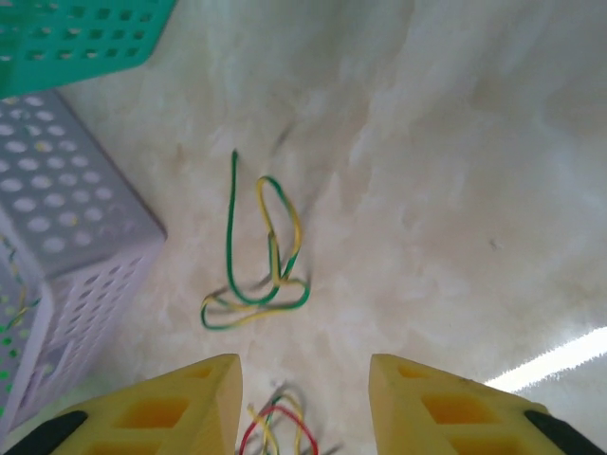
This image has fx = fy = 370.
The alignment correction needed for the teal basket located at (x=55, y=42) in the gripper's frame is 10.3 centimetres to the left and 7.7 centimetres up.
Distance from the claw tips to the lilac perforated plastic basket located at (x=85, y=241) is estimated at 16.8 centimetres.
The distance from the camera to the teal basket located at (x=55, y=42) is 15.3 centimetres.
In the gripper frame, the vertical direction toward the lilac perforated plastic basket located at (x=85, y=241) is down.
